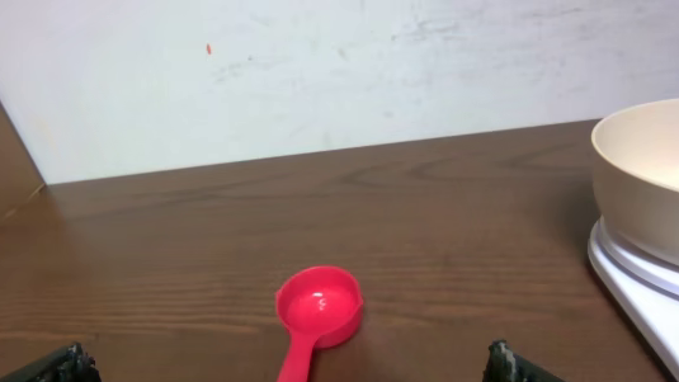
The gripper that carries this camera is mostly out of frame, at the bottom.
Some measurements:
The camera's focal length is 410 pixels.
Query: Looking at this photo, what's the depth of the scoop @ (319, 300)?
Result: About 331mm
Query: In the direction the gripper is pointing, how far off is the small white scale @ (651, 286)?
Result: About 155mm
Query: Do I correct left or right to get aligned with the scoop @ (319, 300)?
Result: Right
Query: Tell me the sideways distance I'd have to cover to line up with the small white scale.
Result: Right: 237mm
